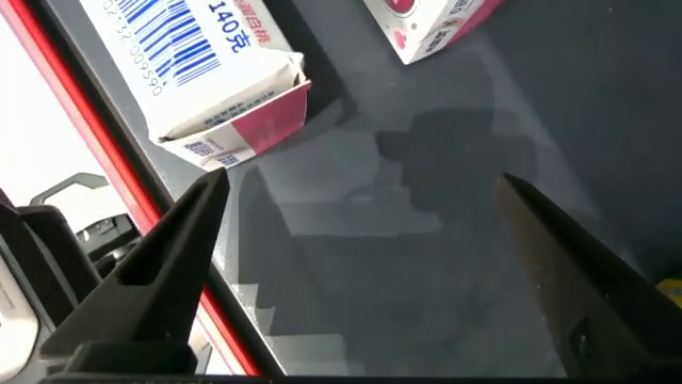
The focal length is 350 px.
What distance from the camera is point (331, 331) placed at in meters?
0.156

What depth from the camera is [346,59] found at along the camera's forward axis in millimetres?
161

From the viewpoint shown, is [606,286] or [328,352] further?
[328,352]

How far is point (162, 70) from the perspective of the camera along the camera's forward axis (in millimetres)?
88

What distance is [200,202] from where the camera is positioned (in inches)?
3.90

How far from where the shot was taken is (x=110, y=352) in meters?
0.060

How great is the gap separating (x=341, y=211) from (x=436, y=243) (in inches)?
1.88

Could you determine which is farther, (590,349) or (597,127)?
(597,127)

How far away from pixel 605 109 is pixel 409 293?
0.423 feet

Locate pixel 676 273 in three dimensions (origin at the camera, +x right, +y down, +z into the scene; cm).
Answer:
(15.9, 3.9, 16.3)

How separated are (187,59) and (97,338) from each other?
0.213ft

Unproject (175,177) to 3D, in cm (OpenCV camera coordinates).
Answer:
(-7.1, -0.6, 15.2)

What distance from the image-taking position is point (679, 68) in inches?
6.66

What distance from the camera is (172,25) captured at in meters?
0.087

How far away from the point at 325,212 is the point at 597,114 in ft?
0.453

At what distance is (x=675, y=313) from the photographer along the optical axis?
0.069 meters

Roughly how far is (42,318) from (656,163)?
0.450 metres

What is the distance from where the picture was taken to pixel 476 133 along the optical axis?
16.5cm

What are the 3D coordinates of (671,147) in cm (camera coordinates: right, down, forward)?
(16.0, -2.1, 16.5)

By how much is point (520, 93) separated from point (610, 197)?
0.215 feet

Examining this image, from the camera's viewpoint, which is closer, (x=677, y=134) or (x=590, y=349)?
(x=590, y=349)
